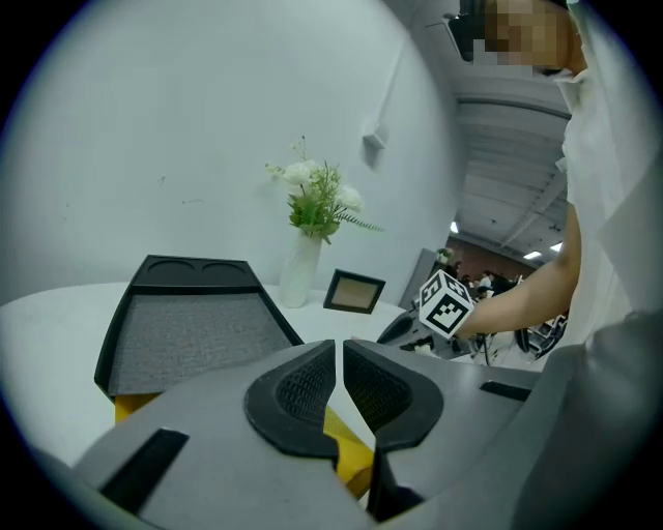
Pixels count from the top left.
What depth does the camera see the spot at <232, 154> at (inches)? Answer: 10.3
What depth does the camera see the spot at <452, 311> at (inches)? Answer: 7.8
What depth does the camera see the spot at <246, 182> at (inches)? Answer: 12.1
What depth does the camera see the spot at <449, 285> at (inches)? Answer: 8.2
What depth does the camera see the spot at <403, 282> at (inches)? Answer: 47.5
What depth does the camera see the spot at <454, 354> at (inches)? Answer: 8.0
